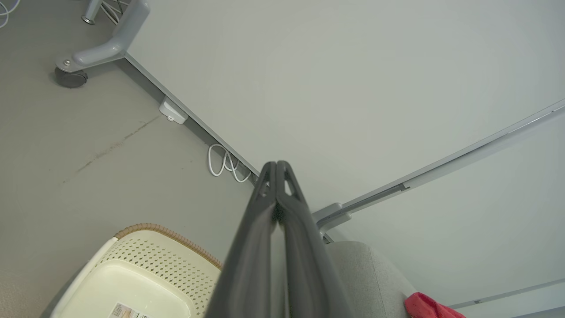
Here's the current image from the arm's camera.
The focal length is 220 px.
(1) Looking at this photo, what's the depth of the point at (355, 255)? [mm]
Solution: 648 millimeters
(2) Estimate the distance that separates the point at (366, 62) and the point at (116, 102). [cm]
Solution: 74.1 centimeters
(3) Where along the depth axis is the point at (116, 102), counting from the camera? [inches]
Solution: 24.9 inches
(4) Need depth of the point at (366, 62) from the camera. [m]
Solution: 0.606 meters
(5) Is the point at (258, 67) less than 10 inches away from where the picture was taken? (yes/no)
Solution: no
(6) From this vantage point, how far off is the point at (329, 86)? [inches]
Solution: 25.9 inches
